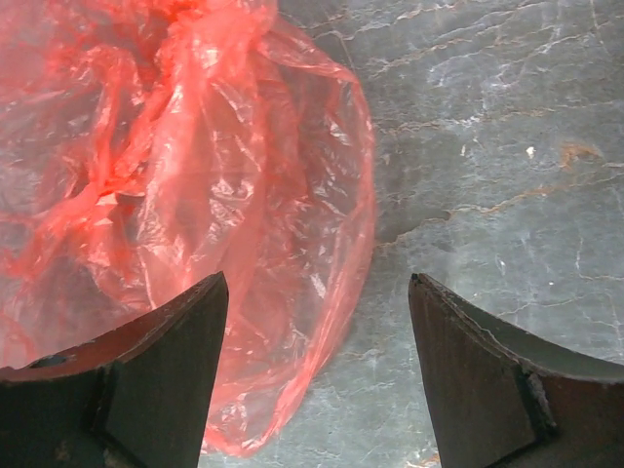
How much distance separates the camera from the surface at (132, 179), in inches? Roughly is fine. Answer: 9 inches
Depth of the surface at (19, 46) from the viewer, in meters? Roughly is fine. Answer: 0.24 meters
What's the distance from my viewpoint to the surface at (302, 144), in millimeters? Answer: 221 millimeters
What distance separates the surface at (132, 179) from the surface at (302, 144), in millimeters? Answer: 92 millimeters
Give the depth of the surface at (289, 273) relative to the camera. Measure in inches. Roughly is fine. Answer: 9 inches
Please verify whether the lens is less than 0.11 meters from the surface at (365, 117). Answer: no
